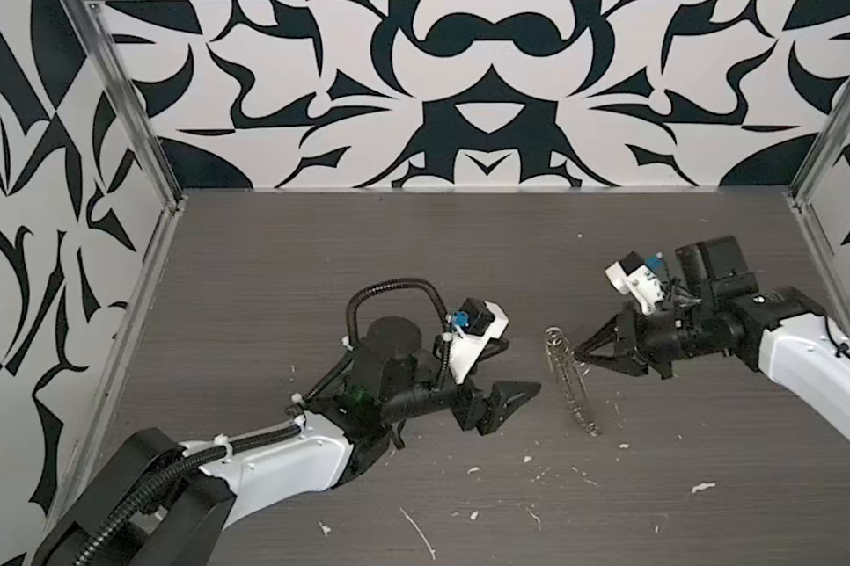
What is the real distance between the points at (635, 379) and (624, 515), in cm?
20.9
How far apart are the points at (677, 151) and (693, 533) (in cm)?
66.4
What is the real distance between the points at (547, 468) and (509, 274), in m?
0.333
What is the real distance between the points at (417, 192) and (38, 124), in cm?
60.7
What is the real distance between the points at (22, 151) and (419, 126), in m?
0.588
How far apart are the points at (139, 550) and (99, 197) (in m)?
0.759
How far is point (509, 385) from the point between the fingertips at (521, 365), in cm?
7.0
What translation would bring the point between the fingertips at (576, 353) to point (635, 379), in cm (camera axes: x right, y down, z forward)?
6.3, 2.5, -3.7
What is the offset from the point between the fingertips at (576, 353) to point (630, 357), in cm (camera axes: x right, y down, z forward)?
4.2, -0.9, -9.3
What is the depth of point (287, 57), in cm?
104.9
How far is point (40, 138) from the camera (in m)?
0.901
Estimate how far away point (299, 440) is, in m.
0.587
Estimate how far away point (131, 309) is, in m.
1.126
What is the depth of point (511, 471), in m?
0.898
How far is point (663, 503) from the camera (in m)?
0.876
